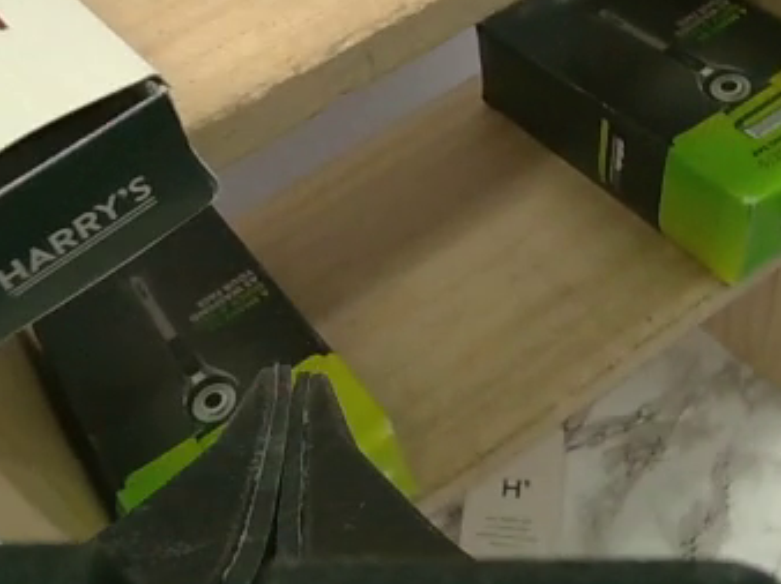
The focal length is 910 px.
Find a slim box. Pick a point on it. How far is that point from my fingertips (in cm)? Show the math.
Where the fingertips would meet: pixel (295, 393), depth ≈ 14.9 cm
Slim box: pixel (740, 130), depth ≈ 38.4 cm
Forward = object depth - fingertip depth = 38.4 - 14.9 = 23.5 cm
Right of the fingertips ≈ 18.0 cm
Down from the fingertips ≈ -8.2 cm
Straight-line distance = √(forward² + right² + down²) = √(23.5² + 18.0² + (-8.2)²) = 30.7 cm
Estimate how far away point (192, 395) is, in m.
0.355
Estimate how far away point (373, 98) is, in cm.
62.1
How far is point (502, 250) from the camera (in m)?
0.436
